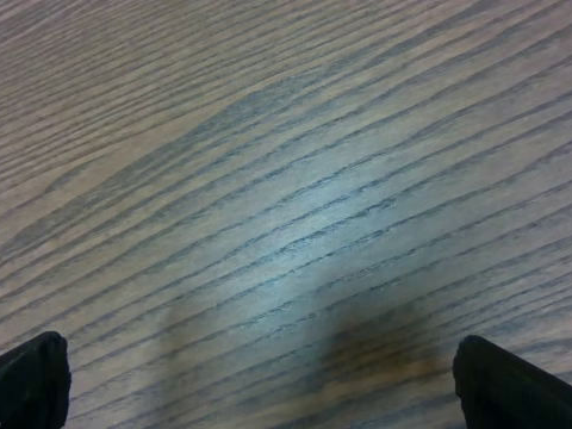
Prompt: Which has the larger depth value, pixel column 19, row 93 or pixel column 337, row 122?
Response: Pixel column 19, row 93

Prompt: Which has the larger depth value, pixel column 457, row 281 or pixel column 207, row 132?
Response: Pixel column 207, row 132

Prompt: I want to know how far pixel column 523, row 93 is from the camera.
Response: 0.150 m

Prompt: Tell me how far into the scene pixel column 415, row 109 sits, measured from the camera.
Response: 0.155 m

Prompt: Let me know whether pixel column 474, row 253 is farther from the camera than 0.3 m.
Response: Nope

